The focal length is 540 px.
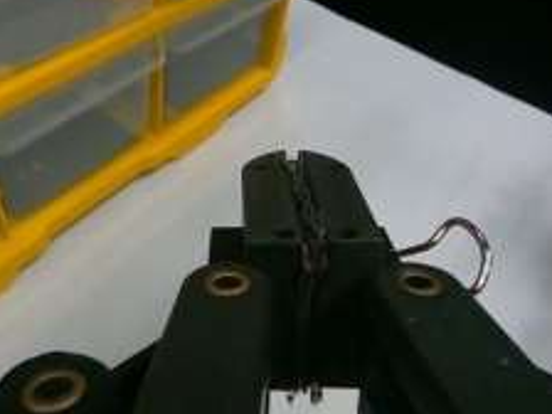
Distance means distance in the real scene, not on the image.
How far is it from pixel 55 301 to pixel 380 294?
262mm

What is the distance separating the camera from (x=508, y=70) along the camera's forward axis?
124.5cm

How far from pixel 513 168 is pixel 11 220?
1.227 feet

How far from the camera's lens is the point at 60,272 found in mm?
307

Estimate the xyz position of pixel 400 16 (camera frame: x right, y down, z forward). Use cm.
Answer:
(29.6, -45.7, 127.5)

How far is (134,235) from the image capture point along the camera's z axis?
13.11 inches

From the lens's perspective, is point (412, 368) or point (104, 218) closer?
point (412, 368)

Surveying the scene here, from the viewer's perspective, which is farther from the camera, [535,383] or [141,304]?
[141,304]

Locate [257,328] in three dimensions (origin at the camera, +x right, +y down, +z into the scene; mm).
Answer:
(-2, 15, 67)

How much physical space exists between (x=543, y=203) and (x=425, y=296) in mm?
394

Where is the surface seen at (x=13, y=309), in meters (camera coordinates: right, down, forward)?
(-0.144, 0.056, 0.287)

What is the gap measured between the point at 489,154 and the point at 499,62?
2.987 ft

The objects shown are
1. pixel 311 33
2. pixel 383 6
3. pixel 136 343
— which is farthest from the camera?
pixel 383 6

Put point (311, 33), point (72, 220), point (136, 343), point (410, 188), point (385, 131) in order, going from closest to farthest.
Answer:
1. point (136, 343)
2. point (72, 220)
3. point (410, 188)
4. point (385, 131)
5. point (311, 33)

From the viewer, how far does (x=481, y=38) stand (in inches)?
48.27

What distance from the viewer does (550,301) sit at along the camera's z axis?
364 mm

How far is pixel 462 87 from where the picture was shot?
0.503 metres

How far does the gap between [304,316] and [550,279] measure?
0.342 m

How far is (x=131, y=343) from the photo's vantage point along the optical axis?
28.9 cm

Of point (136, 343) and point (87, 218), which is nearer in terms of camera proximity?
point (136, 343)

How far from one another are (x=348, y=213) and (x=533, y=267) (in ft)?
1.096

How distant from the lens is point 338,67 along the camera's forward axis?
1.613 feet

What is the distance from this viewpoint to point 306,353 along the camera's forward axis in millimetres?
89
